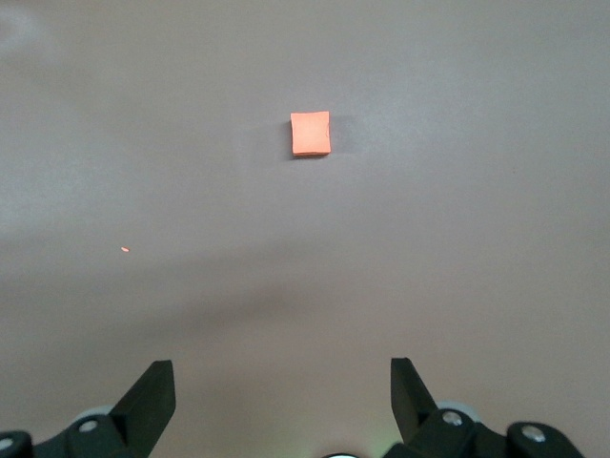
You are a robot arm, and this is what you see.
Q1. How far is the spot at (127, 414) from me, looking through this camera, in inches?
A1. 4.5in

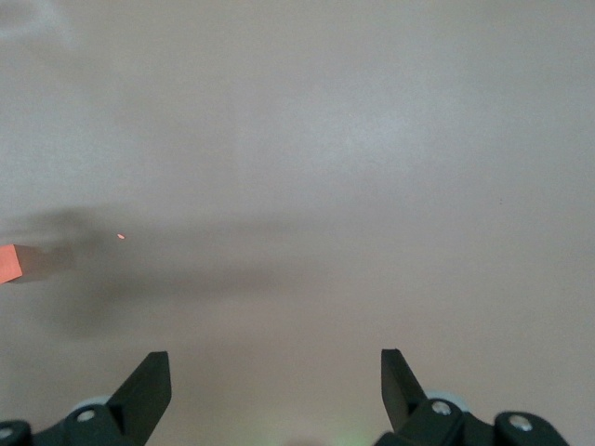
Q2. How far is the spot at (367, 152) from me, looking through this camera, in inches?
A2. 25.0in

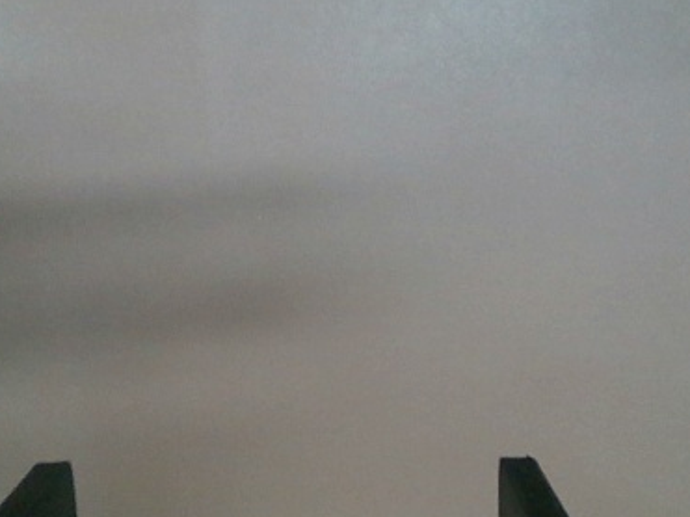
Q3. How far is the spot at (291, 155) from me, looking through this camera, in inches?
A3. 25.0in

